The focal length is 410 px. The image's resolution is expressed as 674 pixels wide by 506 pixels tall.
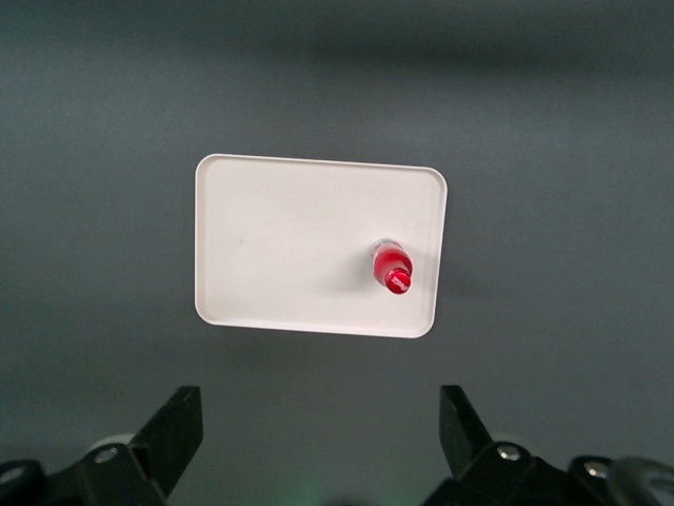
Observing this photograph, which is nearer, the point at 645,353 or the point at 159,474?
the point at 159,474

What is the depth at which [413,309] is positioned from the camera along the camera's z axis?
25.09 inches

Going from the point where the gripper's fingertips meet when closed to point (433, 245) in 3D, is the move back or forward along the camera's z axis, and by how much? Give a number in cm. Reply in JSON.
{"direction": "forward", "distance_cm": 46.5}

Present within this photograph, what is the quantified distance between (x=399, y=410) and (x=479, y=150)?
43.0cm

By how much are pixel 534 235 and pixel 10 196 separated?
805 mm

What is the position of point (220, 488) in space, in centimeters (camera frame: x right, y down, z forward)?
(-20.8, 40.2, 68.9)

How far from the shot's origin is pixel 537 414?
665 mm

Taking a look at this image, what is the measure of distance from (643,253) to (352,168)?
470mm

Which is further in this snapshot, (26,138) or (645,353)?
(645,353)

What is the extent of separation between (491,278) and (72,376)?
695mm

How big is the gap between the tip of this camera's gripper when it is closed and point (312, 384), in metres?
0.529

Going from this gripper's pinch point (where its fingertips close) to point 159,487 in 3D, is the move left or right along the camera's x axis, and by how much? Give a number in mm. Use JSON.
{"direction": "left", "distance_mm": 41}

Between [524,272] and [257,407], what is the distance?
48.0 centimetres

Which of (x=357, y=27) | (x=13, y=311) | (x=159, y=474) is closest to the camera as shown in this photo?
(x=159, y=474)

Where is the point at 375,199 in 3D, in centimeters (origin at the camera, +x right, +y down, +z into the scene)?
(5.0, -8.1, 61.0)

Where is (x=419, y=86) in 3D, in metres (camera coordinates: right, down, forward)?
(0.113, -0.241, 0.586)

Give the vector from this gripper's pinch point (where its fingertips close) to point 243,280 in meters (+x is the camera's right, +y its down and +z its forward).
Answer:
(-0.143, -0.011, 0.476)

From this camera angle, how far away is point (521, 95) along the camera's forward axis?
0.587 meters

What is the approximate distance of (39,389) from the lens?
66.3 cm

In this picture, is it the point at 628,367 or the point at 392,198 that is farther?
the point at 628,367

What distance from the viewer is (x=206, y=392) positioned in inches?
26.05

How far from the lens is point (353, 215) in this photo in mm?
614

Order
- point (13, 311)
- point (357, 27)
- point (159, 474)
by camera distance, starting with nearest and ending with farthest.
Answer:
point (159, 474) < point (357, 27) < point (13, 311)

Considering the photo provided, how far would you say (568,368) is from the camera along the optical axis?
65.2 centimetres

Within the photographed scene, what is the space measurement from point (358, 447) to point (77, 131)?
0.664 meters

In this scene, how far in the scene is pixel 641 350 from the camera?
647 millimetres

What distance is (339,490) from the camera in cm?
68.8
